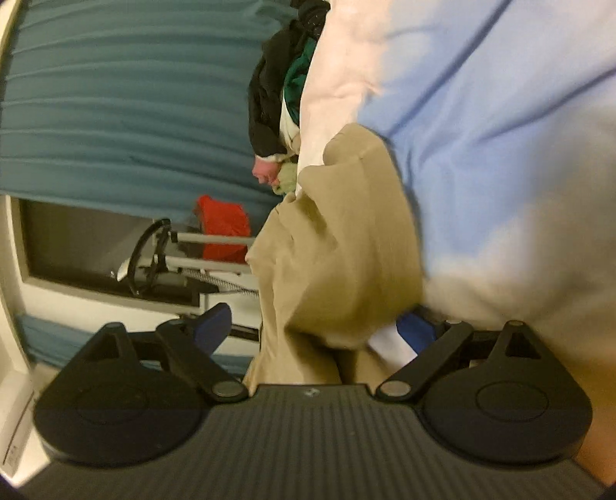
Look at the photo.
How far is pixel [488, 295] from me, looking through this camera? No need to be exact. Pixel [488, 295] sits 94 millimeters from the camera.
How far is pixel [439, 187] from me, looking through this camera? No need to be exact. Pixel [439, 187] sits 125 millimeters from the camera.
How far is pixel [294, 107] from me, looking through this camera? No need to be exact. Pixel [294, 107] sits 828 millimeters from the camera.
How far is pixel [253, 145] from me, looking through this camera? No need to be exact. Pixel [253, 145] sits 924 millimeters from the camera.
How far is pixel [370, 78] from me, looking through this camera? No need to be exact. Pixel [370, 78] sits 191 millimeters from the camera.
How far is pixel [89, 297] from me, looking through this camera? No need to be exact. Pixel [89, 297] sits 1407 millimeters from the camera.
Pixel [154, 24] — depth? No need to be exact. Along the camera's viewing axis, pixel [154, 24] is 877 millimeters out.
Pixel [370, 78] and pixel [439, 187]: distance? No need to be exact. In the real scene, pixel [370, 78] and pixel [439, 187] are separated by 120 millimeters, point to point.
